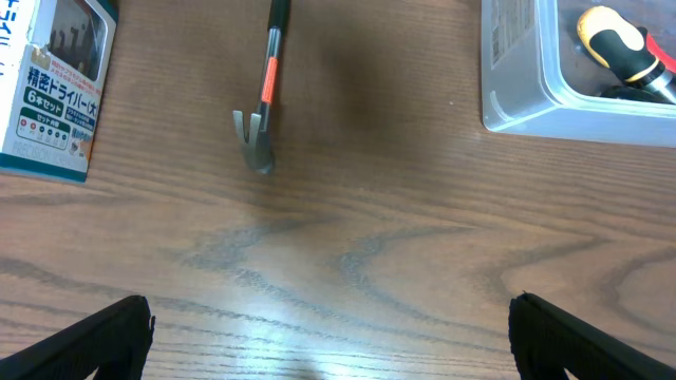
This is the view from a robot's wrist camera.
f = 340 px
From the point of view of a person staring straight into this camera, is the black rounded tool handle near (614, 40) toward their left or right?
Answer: left
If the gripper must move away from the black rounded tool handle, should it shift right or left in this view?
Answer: left
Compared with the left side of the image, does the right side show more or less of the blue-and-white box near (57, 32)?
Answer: less
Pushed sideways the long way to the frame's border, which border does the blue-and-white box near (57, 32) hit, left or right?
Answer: right
